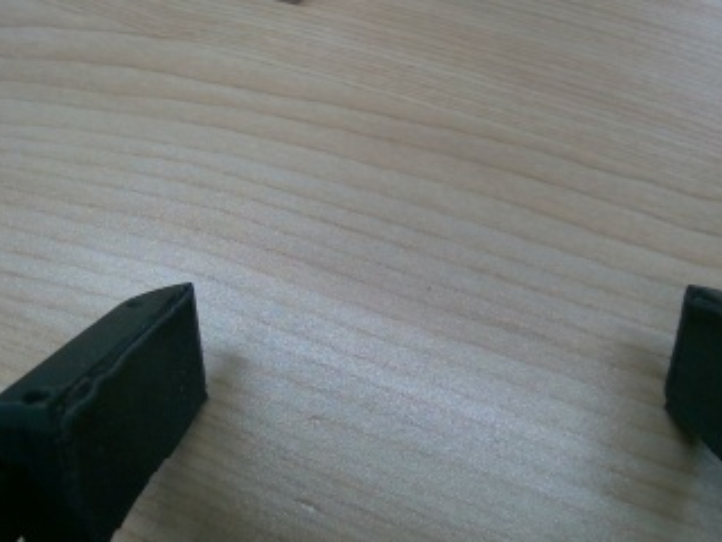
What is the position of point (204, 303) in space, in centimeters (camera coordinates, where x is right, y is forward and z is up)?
(-3.4, 10.9, -0.7)

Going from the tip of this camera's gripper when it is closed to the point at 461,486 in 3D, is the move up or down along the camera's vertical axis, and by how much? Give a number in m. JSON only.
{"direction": "down", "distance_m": 0.033}

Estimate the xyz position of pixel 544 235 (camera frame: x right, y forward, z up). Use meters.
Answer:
(0.042, 0.110, 0.008)

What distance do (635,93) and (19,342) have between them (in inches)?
6.29

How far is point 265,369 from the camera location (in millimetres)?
102

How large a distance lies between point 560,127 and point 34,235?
13.1 centimetres

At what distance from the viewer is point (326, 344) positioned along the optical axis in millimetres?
103

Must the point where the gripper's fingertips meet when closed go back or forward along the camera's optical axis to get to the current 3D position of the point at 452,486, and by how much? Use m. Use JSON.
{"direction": "back", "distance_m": 0.022}

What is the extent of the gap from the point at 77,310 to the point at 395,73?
0.098m

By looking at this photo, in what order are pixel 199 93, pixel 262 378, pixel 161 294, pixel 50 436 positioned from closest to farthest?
1. pixel 50 436
2. pixel 161 294
3. pixel 262 378
4. pixel 199 93

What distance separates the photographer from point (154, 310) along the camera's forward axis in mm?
75

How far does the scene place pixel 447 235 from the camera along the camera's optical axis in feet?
0.367

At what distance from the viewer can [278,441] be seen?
95 millimetres

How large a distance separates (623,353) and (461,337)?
33 millimetres

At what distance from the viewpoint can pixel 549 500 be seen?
0.087 meters

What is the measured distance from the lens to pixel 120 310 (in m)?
0.076

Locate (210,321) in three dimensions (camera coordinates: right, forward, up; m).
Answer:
(-0.032, 0.107, -0.011)

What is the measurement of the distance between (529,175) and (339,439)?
75mm

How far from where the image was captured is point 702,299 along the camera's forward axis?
0.073m

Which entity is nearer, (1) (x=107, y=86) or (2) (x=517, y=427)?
(2) (x=517, y=427)

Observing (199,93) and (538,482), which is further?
(199,93)

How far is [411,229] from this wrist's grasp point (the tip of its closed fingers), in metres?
0.017

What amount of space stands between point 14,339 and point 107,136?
0.181 feet

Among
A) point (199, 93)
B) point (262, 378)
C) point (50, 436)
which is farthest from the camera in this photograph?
point (199, 93)

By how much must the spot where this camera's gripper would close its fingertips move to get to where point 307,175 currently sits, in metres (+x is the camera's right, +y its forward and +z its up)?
(-0.028, 0.010, 0.030)

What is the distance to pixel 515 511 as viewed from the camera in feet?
0.285
